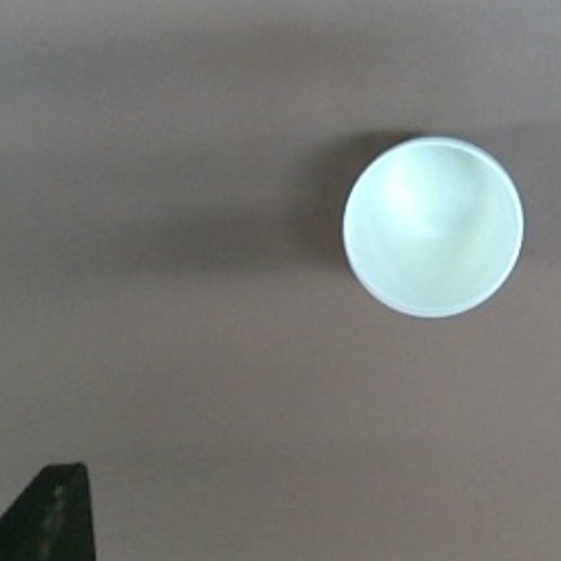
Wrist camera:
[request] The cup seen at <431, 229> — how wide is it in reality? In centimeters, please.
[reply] 7.8 cm
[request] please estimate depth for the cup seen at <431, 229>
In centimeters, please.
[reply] 43.9 cm
